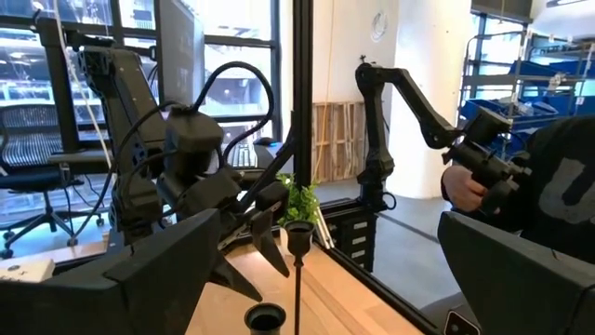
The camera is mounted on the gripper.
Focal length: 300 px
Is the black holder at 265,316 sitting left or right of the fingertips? Left
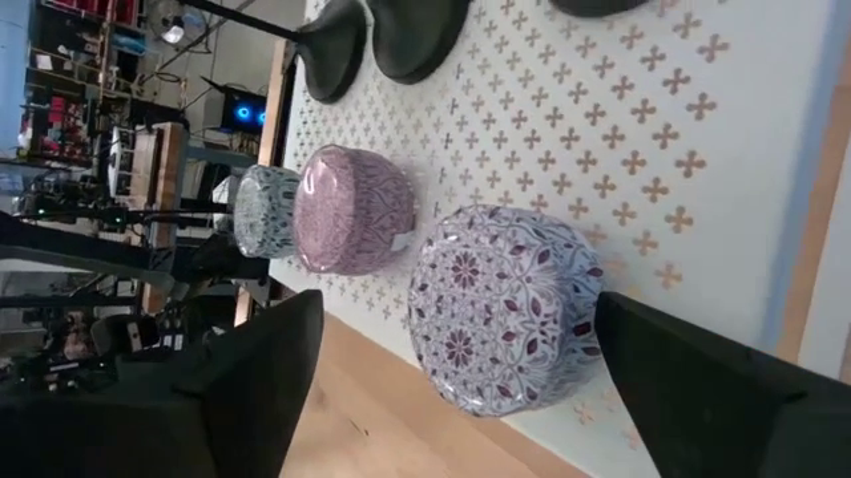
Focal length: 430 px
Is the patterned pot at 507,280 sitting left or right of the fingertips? Right
